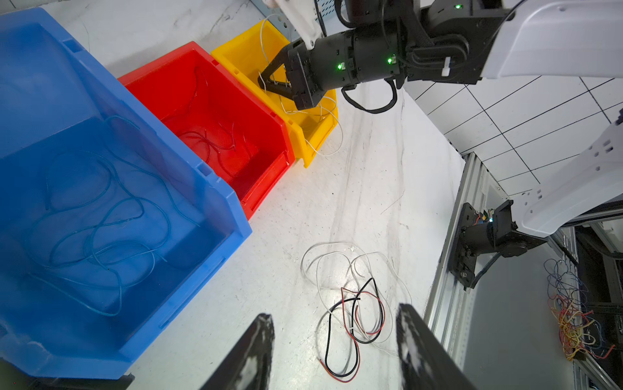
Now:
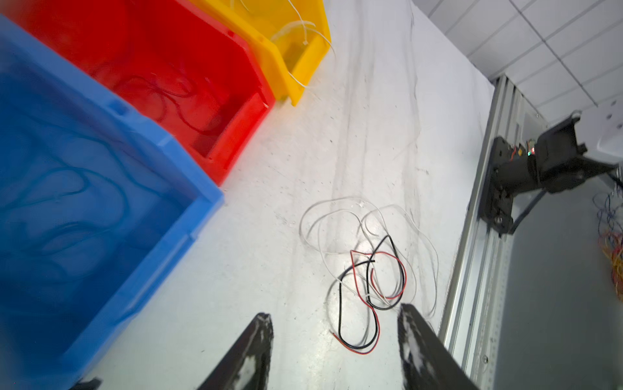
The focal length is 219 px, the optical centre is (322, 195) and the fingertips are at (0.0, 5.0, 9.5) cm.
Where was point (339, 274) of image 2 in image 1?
[330, 307]
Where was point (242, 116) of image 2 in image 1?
[270, 170]
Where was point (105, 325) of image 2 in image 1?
[154, 328]
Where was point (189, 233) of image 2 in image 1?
[223, 259]
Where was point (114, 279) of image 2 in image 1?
[153, 290]
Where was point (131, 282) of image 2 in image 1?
[179, 295]
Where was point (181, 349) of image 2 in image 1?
[194, 359]
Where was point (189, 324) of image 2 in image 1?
[204, 337]
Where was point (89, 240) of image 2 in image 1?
[138, 256]
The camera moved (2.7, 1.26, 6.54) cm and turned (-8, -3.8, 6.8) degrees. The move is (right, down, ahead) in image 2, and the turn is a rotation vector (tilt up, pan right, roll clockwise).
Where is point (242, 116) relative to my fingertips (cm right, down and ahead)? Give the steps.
Match in image 1: (270, 170)
Lens distortion: small
Without the rotation = (270, 170) rotated by (8, 3.8, -6.8) degrees = (280, 145)
Disparity in x = 280 - 242 = 38 px
Pixels from centre = 280 - 322 = -42 px
Depth = (focal length * move right - pixels from centre * move ahead) / disparity = (219 * 2.7 - (-42) * 6.54) / 38 = (591.3 - (-274.68)) / 38 = 865.98 / 38 = 22.8 cm
Right of the camera ~ -8.3 cm
Down from the camera ~ -7.8 cm
From the fingertips = (right, down, depth) - fingertips = (-8.3, -7.8, 22.8) - (0.0, 5.0, 9.5) = (-8.3, -12.8, 13.3) cm
Is that point where the fingertips would close? no
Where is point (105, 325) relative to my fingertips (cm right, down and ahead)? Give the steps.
Match in image 1: (154, 328)
Lens distortion: small
Without the rotation = (154, 328) rotated by (8, 3.8, -6.8) degrees = (200, 300)
Disparity in x = 200 - 105 = 95 px
Pixels from centre = 200 - 322 = -122 px
Depth = (focal length * move right - pixels from centre * move ahead) / disparity = (219 * 2.7 - (-122) * 6.54) / 95 = (591.3 - (-797.88)) / 95 = 1389.18 / 95 = 14.6 cm
Right of the camera ~ -14.5 cm
Down from the camera ~ 8.1 cm
From the fingertips = (right, down, depth) - fingertips = (-14.5, 8.1, 14.6) - (0.0, 5.0, 9.5) = (-14.5, 3.1, 5.1) cm
Is that point where the fingertips would close? no
